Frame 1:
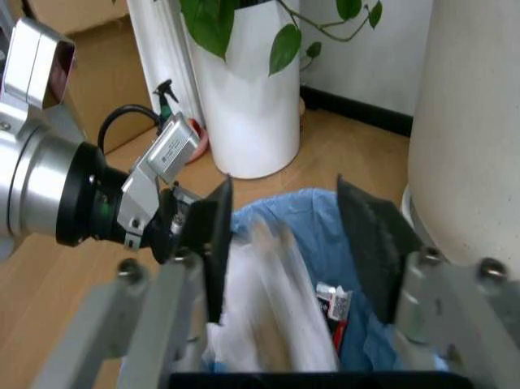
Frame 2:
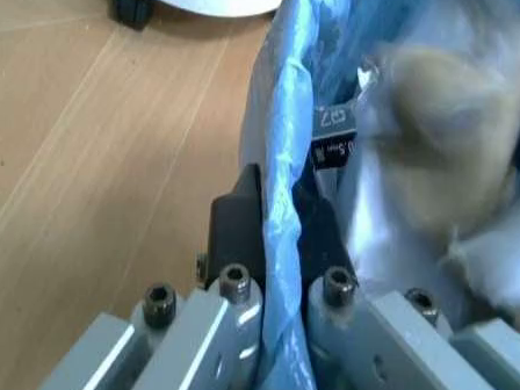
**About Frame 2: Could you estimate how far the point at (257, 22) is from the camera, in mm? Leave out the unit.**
593

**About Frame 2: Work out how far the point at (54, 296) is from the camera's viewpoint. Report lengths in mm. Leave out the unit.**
370

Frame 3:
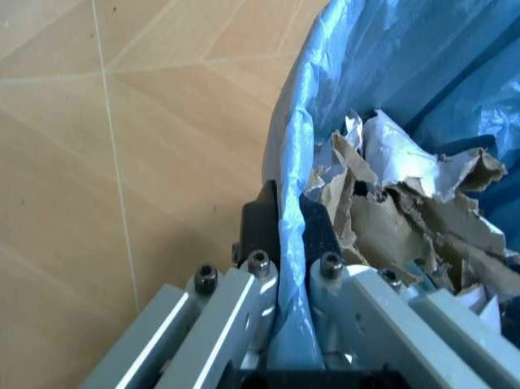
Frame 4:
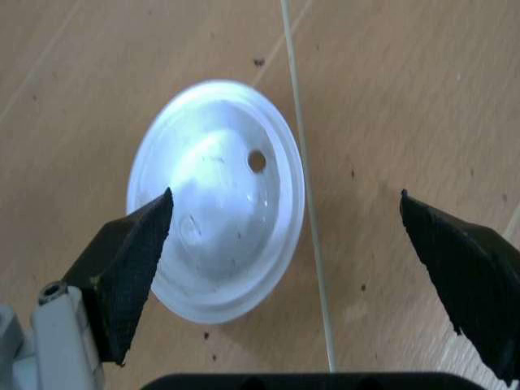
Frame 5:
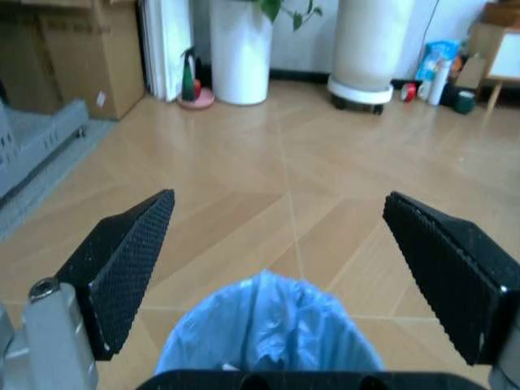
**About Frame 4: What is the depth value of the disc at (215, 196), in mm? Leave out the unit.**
158

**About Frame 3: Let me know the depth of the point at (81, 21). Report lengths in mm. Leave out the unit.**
545

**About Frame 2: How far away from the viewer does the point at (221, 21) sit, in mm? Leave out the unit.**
571

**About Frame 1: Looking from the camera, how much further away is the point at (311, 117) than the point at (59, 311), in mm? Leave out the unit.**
486

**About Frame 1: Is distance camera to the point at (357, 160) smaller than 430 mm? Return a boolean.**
false

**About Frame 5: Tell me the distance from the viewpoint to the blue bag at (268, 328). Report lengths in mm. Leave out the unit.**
334

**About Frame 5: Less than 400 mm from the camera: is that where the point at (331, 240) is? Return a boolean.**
false

